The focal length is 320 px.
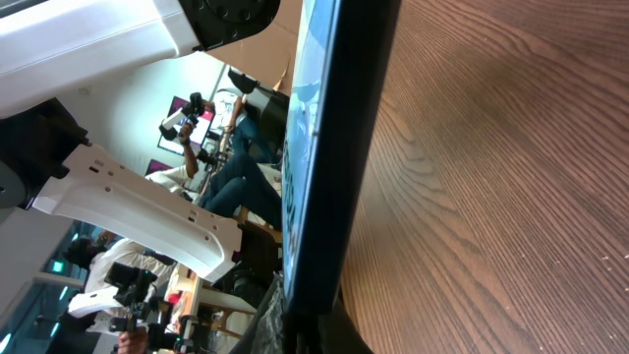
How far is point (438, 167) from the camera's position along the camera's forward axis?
36.4 centimetres

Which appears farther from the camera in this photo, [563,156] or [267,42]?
[267,42]

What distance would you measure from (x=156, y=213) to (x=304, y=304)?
30.9 centimetres

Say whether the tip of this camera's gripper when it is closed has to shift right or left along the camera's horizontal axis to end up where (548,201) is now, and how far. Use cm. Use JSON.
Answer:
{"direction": "right", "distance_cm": 18.4}

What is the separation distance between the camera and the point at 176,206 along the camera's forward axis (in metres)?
0.355

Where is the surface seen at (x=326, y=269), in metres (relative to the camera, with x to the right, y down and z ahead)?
(0.003, 0.019, 0.065)

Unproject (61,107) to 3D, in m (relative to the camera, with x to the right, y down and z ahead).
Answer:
(-0.242, -0.066, 0.306)

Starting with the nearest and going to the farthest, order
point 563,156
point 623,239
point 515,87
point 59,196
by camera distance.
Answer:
point 623,239 < point 563,156 < point 59,196 < point 515,87

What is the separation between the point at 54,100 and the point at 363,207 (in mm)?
382

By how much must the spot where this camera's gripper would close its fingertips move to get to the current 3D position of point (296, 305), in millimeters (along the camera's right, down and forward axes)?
(-3, -7, -27)

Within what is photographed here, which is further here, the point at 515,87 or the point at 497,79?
the point at 497,79

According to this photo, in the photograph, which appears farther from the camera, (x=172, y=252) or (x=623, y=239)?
(x=172, y=252)

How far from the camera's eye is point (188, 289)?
2.003 metres

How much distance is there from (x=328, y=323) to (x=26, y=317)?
5093 mm

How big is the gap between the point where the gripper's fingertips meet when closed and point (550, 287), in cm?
21.7

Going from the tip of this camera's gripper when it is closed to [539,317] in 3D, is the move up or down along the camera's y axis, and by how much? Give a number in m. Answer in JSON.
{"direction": "down", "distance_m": 0.066}

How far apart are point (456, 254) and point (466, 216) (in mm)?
37

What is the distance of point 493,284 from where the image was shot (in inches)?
10.22

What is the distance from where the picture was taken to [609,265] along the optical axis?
7.88 inches

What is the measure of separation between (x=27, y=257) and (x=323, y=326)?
16.713ft

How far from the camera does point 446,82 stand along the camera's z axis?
404mm

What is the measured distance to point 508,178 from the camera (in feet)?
0.923

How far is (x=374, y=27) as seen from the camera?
5.0 centimetres

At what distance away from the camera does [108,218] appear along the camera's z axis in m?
0.315

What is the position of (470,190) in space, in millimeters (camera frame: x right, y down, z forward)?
(157, 15, 314)

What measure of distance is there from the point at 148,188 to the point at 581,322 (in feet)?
1.253

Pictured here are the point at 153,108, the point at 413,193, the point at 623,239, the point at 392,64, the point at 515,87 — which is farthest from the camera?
the point at 153,108
